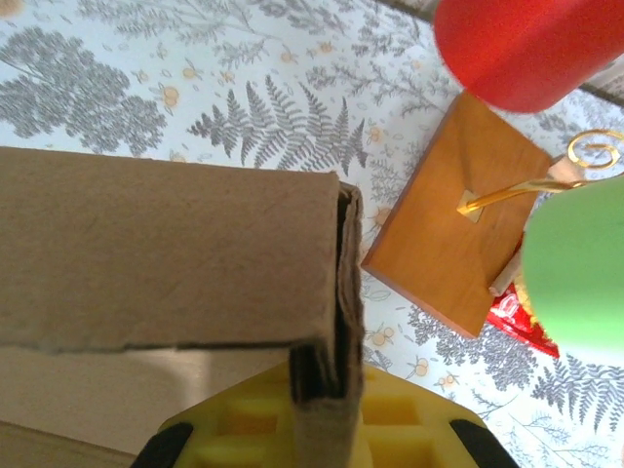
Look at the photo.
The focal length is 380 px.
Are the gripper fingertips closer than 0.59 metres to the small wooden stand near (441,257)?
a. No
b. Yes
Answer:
b. Yes
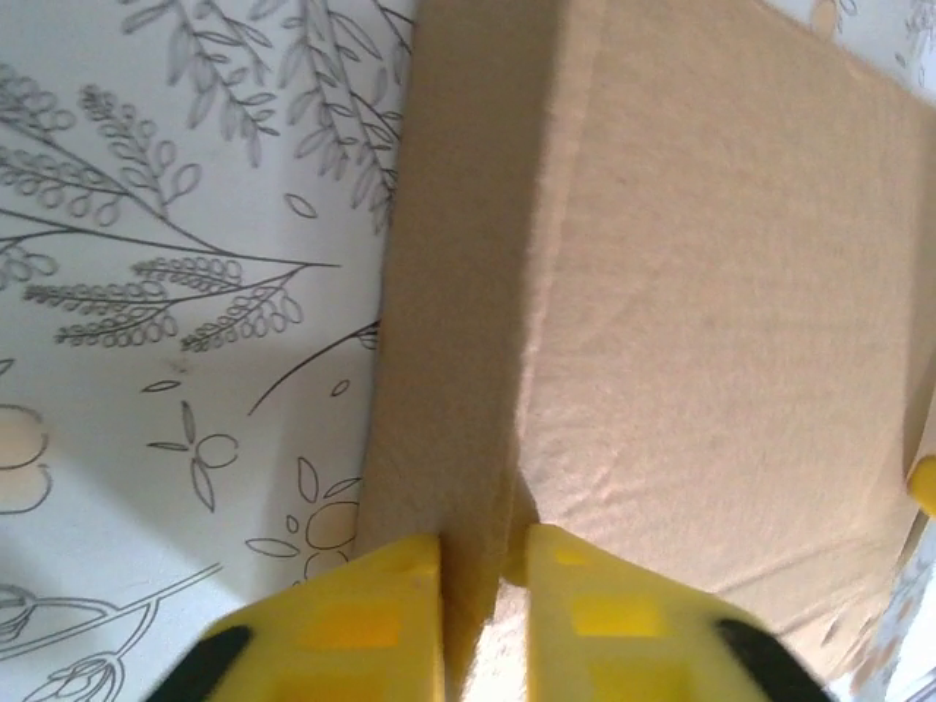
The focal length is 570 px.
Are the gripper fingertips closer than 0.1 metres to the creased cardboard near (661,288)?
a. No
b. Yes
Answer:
b. Yes
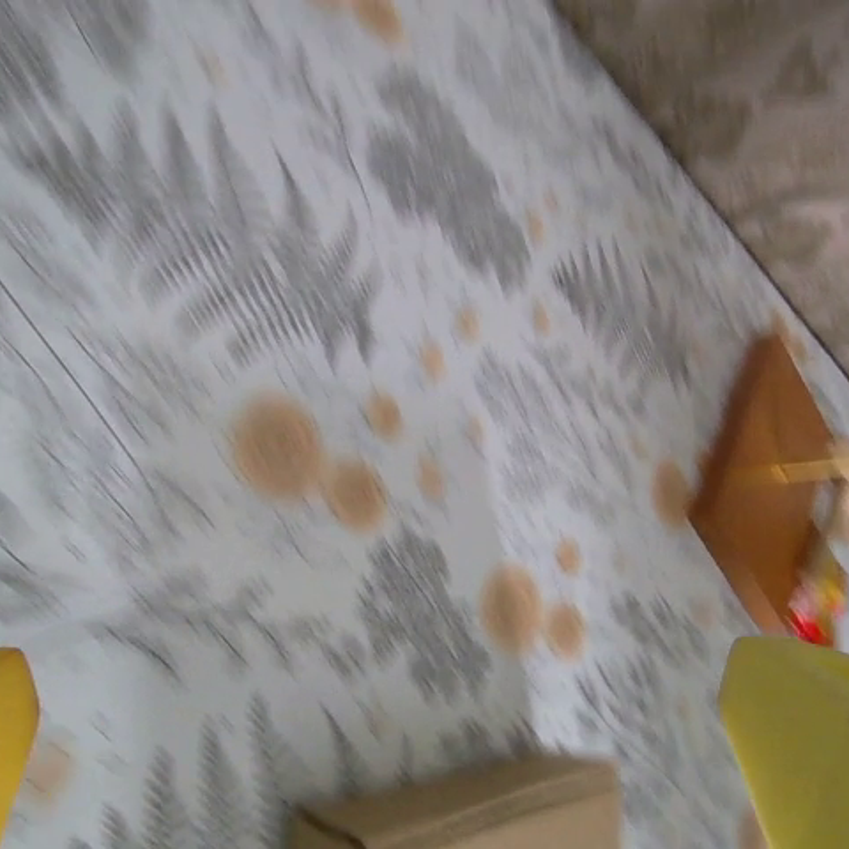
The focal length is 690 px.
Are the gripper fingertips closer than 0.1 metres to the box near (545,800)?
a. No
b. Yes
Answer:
a. No
